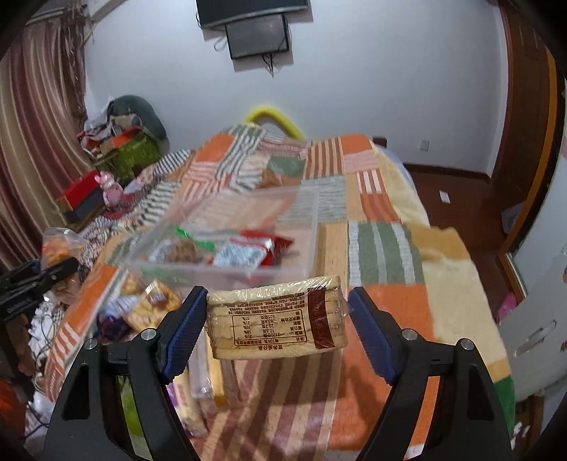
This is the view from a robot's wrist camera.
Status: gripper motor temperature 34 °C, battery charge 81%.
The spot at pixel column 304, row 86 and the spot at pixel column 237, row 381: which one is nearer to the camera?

spot at pixel column 237, row 381

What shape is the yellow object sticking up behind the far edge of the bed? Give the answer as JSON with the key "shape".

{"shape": "arch"}

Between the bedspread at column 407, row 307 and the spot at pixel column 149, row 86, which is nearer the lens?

bedspread at column 407, row 307

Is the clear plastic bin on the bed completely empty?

No, there are items in it.

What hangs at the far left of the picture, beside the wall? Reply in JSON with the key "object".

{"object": "curtain"}

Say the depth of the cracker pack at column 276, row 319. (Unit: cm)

10

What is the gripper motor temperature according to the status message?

The gripper motor temperature is 34 °C.

